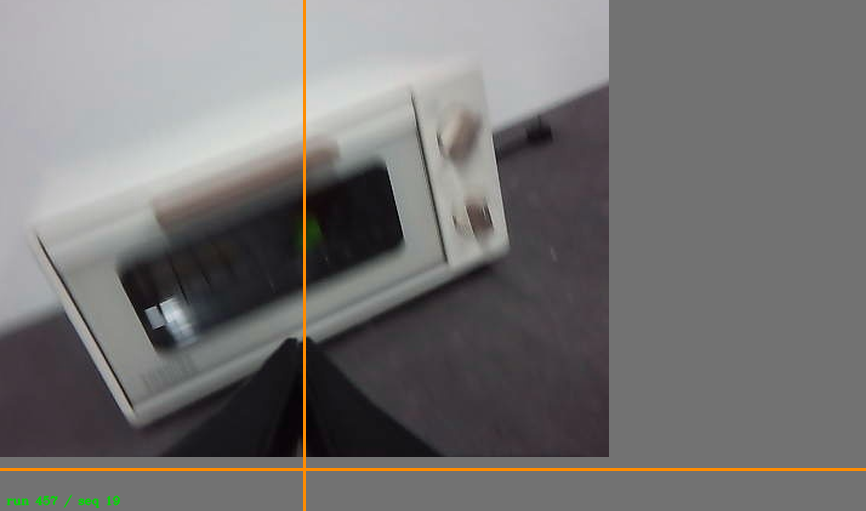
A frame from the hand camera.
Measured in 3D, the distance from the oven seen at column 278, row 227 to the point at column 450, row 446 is 20 centimeters.
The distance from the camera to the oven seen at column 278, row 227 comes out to 42 centimeters.
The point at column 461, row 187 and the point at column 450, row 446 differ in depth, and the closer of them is the point at column 450, row 446.
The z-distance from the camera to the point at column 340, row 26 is 78 centimeters.
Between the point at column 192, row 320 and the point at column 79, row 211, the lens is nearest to the point at column 79, row 211.
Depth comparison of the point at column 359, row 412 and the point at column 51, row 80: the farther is the point at column 51, row 80.
